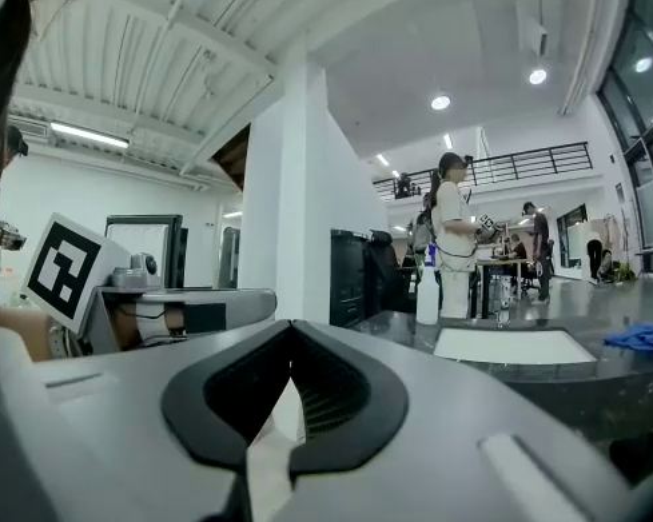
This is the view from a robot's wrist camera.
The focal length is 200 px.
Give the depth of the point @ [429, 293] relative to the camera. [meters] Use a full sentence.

As far as I can tell, the point @ [429, 293] is 0.71 m from the camera.

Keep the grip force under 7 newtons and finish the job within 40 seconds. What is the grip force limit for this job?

7 newtons

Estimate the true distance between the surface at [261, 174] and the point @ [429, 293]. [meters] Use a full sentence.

The real-world distance between the surface at [261, 174] and the point @ [429, 293] is approximately 1.65 m.

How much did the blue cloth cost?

Can't tell from the photo.

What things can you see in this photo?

There are gripper jaws, a black-and-white marker, a white bottle, a blue cloth, a dark table, a railing and several people.

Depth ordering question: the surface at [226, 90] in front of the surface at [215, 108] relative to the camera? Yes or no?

yes

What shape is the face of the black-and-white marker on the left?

The marker's face is square.

